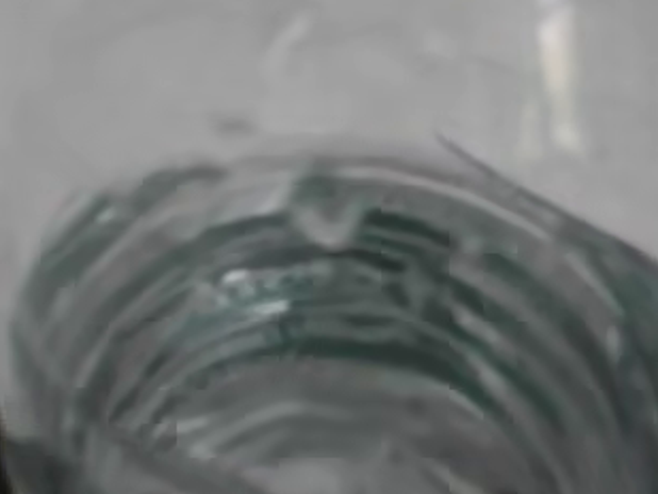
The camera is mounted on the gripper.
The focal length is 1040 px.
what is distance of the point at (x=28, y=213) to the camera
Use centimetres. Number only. 24.8
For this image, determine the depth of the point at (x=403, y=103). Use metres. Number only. 0.293
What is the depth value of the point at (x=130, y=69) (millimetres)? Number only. 297
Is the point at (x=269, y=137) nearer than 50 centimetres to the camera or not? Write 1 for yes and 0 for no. 1
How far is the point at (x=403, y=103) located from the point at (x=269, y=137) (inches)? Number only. 1.6
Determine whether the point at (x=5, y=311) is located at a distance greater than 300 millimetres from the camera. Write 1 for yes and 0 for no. 0
